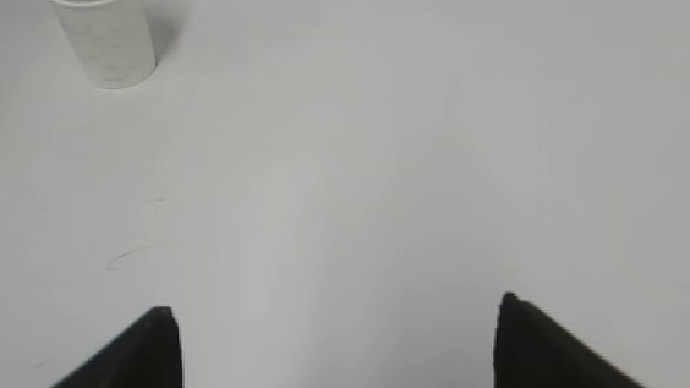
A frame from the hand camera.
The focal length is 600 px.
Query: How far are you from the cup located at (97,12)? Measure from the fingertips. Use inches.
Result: 13.5 inches
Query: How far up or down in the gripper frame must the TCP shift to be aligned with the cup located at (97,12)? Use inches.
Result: 1.3 inches up
